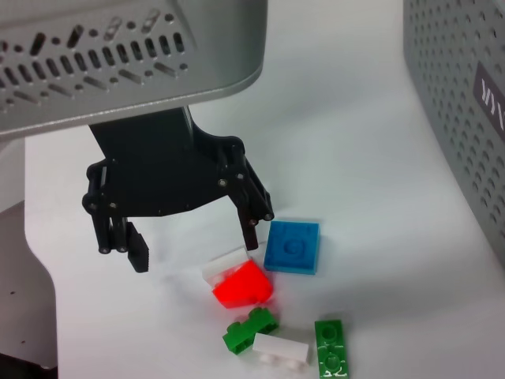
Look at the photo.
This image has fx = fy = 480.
I'm curious, is the red block at (246, 287) narrower than 1 centimetre? Reply YES or NO.
NO

Using the wrist camera's axes, express the position of the red block at (246, 287) relative to the white block at (225, 264) as left/right, up/down and forward/back distances. Use cm.
right by 1.4 centimetres, down by 1.2 centimetres, back by 1.0 centimetres

If the gripper fingers can only open to 2.7 centimetres, is the white block at (225, 264) narrow enough to fit between them? Reply YES or NO.
YES

